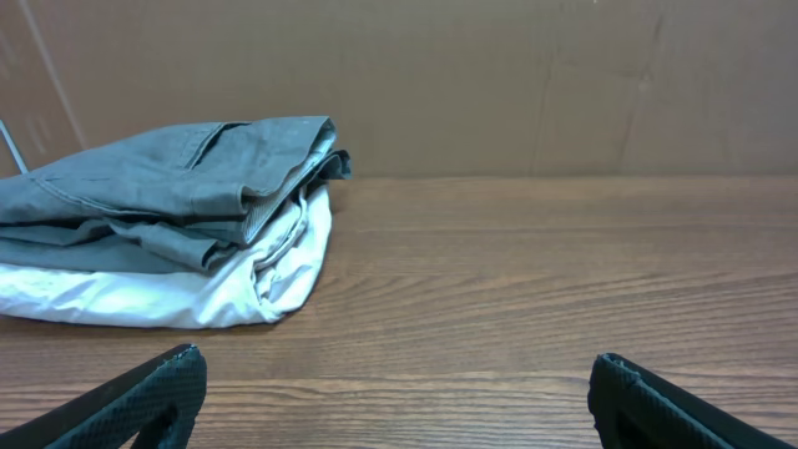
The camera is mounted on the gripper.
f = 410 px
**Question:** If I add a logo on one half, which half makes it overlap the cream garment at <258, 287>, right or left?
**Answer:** left

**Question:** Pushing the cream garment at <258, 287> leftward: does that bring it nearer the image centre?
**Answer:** no

